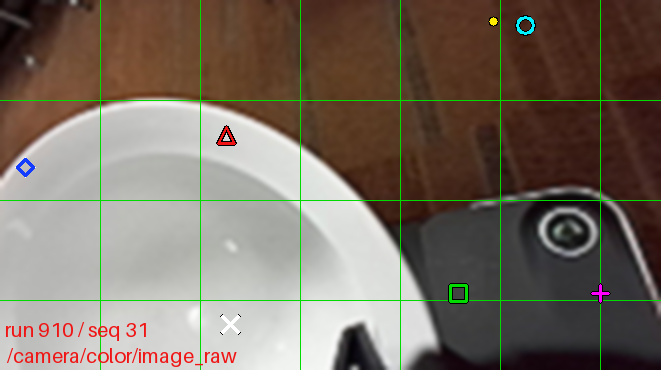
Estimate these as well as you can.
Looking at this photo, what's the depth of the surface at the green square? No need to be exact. 18 inches
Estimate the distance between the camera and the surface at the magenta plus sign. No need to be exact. 15 inches
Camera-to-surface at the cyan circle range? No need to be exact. 29 inches
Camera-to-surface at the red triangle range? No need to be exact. 6 inches
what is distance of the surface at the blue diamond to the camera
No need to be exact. 7 inches
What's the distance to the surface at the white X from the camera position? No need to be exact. 7 inches
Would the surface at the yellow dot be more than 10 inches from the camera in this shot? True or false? true
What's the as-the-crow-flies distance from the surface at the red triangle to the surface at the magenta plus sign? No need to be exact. 16 inches
